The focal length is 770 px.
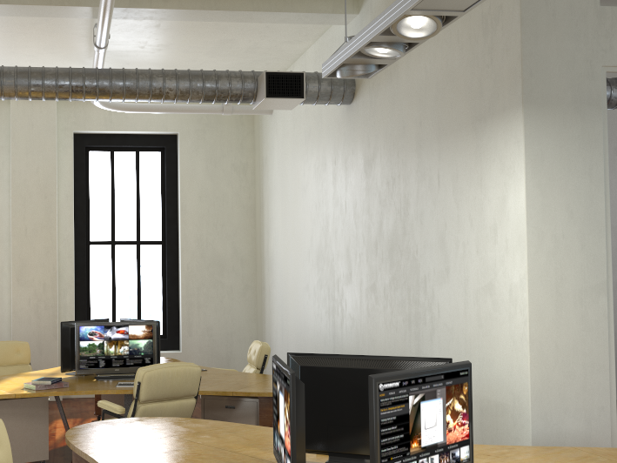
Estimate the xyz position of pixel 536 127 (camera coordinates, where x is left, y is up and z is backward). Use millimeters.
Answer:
(-1402, 650, -5319)

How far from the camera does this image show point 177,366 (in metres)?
6.07

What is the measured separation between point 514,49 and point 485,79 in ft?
1.21

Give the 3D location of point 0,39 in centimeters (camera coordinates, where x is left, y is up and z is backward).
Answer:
(343, 218, -828)

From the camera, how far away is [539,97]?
17.5 feet

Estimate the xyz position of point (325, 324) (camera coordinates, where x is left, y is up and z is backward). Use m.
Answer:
(-0.17, -1.04, -8.83)

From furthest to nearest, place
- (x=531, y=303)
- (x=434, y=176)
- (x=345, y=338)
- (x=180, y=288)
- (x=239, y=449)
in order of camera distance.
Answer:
(x=180, y=288) → (x=345, y=338) → (x=434, y=176) → (x=531, y=303) → (x=239, y=449)

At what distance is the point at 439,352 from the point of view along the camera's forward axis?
6.29 meters

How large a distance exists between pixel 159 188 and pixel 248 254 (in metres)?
8.38

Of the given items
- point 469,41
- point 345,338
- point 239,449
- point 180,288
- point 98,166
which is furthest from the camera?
point 98,166

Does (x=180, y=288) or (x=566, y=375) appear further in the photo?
(x=180, y=288)

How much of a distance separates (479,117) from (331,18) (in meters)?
2.75

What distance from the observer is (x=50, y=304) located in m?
10.6

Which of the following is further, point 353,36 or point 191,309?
point 191,309

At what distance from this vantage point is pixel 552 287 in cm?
528

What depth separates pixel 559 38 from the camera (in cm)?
541

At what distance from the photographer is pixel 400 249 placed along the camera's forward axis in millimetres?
6979

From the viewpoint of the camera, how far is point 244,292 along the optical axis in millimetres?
11729

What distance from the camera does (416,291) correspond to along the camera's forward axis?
6688 mm

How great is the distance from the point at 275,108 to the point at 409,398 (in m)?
5.06

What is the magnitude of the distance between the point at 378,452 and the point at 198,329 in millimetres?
8637

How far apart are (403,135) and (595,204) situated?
196 cm
